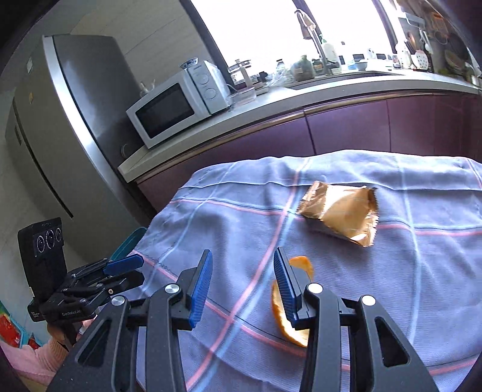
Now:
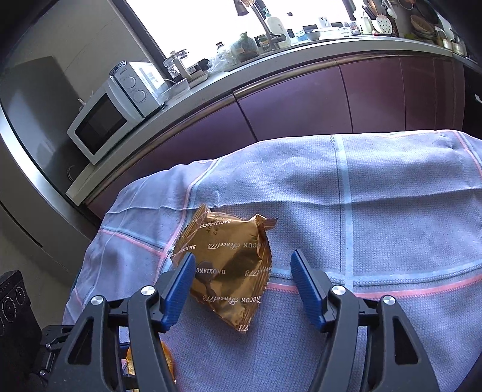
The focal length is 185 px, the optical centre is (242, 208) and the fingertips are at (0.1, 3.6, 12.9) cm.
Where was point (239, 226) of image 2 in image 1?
[358, 190]
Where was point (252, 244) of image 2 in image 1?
[368, 198]
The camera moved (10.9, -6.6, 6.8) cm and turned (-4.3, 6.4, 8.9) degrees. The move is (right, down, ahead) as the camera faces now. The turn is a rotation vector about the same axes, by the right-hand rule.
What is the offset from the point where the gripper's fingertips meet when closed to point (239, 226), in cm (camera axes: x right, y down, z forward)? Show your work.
In image 1: (358, 190)
Lens distortion: too large to triangulate
Estimated depth ~ 12.5 cm
Right of the camera = (x - centre x) * depth / focal length = (239 - 242) * 12.5 / 185 = -0.2 cm
Down from the camera = (y - centre y) * depth / focal length = (226 - 208) * 12.5 / 185 = 1.2 cm
Offset = (right, down, depth) - fingertips = (-0.2, 1.2, 12.5) - (0.1, 3.6, 12.9) = (-0.3, -2.4, -0.4) cm
Would the fingertips close on that exact spot? no
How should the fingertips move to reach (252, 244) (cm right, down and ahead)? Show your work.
In image 1: (368, 198)
Lens distortion: too large to triangulate
Estimated depth ~ 11.7 cm
Right of the camera = (x - centre x) * depth / focal length = (252 - 242) * 11.7 / 185 = 0.6 cm
Down from the camera = (y - centre y) * depth / focal length = (244 - 208) * 11.7 / 185 = 2.3 cm
Offset = (right, down, depth) - fingertips = (0.6, 2.3, 11.7) - (0.1, 3.6, 12.9) = (0.5, -1.3, -1.2) cm
Would the fingertips close on that exact spot? maybe
